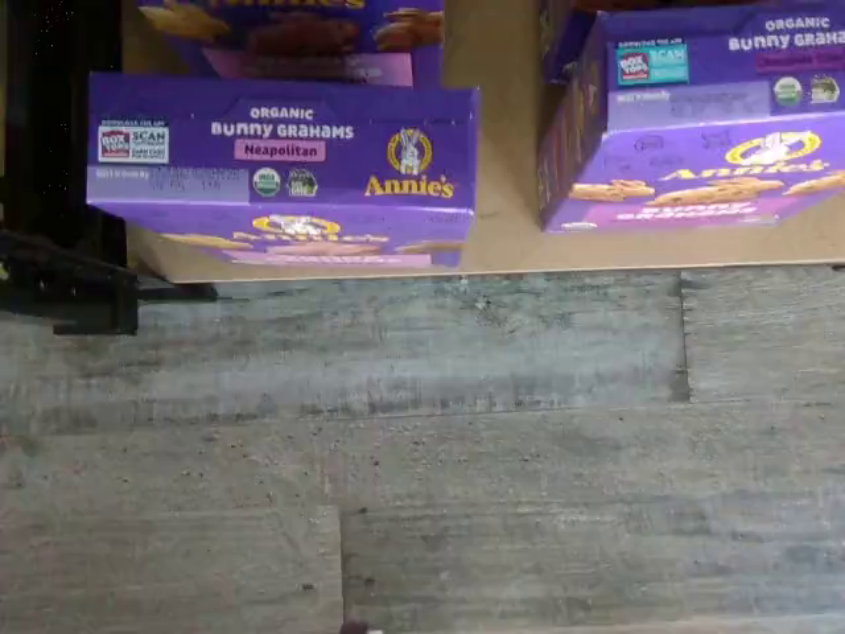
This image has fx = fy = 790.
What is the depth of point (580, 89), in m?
0.327
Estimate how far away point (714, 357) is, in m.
0.541
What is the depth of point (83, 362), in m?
0.552
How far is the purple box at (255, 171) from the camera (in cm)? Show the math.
Real size ≈ 13.5 cm
Edge pixels: (89, 165), (476, 181)
Apparent size = √((476 - 89)² + (181 - 165)²) = 387 px
Depth = focal length × real size / apparent size = 790 × 13.5 / 387 = 27.6 cm
